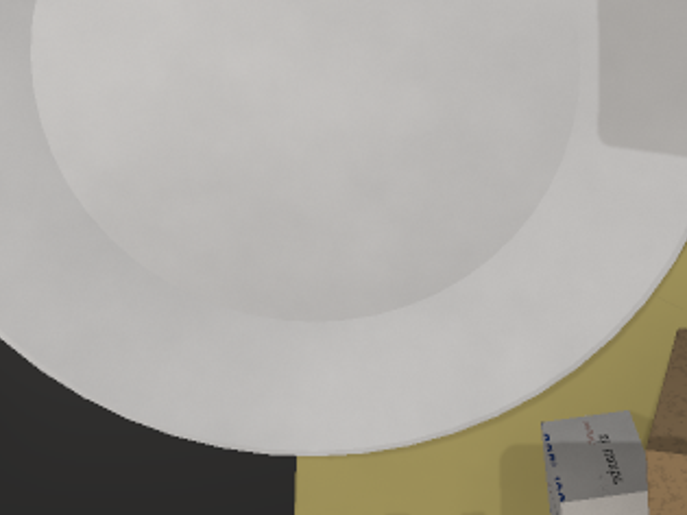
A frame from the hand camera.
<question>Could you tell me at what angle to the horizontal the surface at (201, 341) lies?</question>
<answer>28 deg</answer>
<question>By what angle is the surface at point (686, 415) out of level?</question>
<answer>90 deg</answer>
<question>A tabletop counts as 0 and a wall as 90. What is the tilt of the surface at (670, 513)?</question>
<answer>23 deg</answer>
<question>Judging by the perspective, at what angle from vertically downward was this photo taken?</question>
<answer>29 deg</answer>
